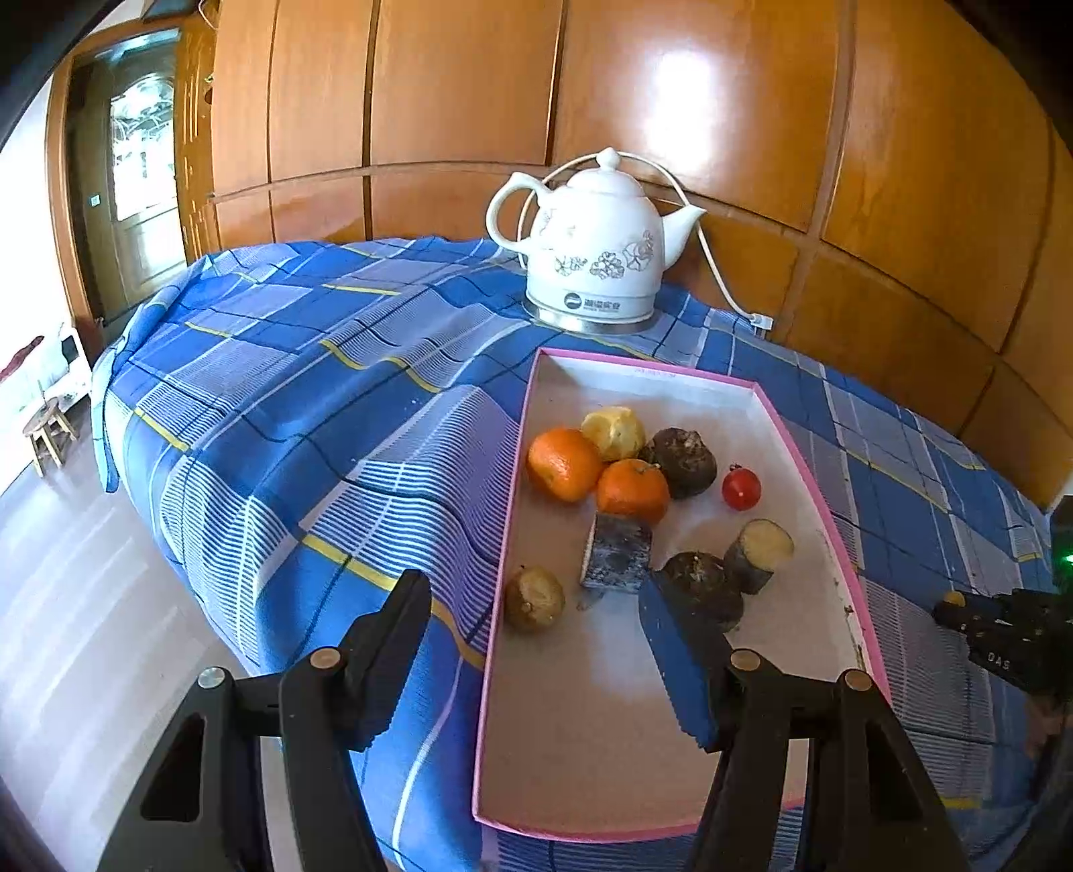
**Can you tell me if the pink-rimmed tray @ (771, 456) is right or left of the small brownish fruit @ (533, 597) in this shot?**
right

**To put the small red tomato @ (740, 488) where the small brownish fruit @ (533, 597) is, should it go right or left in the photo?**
left

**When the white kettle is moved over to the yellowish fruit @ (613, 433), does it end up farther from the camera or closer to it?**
closer

